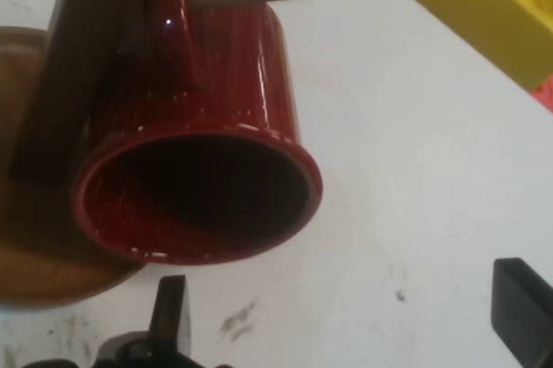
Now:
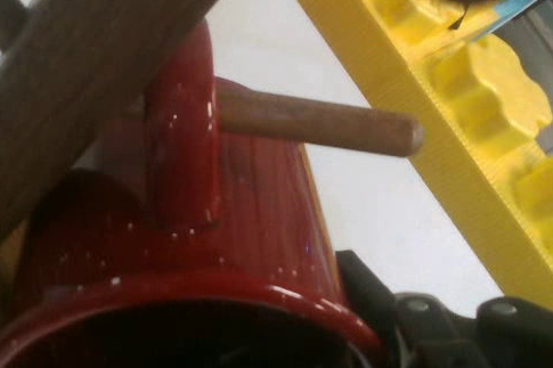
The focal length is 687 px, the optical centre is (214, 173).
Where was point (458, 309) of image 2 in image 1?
[443, 77]
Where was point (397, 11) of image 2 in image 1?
out of view
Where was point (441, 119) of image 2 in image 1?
out of view
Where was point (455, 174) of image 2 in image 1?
out of view
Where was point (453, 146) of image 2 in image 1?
out of view
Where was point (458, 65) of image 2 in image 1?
out of view
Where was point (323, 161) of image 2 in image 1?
out of view
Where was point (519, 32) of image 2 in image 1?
out of view
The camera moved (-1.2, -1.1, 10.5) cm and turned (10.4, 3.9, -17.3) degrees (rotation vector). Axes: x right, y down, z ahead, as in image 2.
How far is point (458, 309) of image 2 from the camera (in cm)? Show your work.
Match in image 1: (443, 77)
Lens distortion: small
Corrected for the turn = (443, 77) rotated by (-10.4, -3.9, 17.3) degrees = (392, 265)
Shift in x = 392 - 458 = -66 px
Pixels from centre = 392 - 214 = 178 px
Depth = (focal length * move right - pixels from centre * move ahead) / shift = (687 * (-1.2) - 178 * 10.5) / (-66) = (-824.4 - 1869) / (-66) = -2693.4 / (-66) = 40.8 cm
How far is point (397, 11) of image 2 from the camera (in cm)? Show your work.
Match in image 1: out of view, so can't triangulate
Depth by eye: about 74.2 cm
